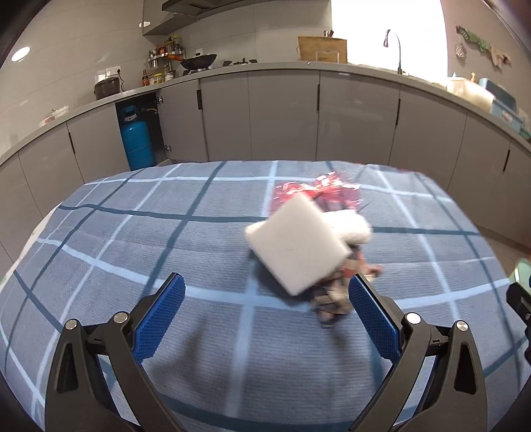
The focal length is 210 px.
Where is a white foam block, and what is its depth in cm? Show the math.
Location: (299, 248)
Edges: (274, 213), (322, 278)
Size in the image = √((322 − 274)² + (278 − 213)²) = 81 px
Actual size ≈ 5.8 cm
Distance from the camera = focal length × actual size / size in the image = 210 × 5.8 / 81 = 15.0 cm
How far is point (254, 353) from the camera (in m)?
0.127
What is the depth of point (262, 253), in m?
0.146
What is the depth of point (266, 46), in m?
1.256
